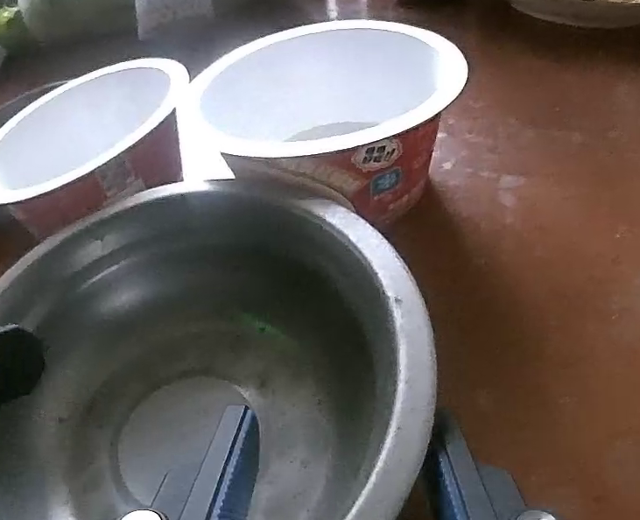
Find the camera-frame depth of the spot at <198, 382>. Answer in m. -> roughly 0.171 m
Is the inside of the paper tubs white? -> Yes, it's white.
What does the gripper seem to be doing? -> It seems to be gripping the rim of a metal bowl, perhaps to move it.
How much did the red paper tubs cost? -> The photo doesn't show what the tubs cost, so I can't tell.
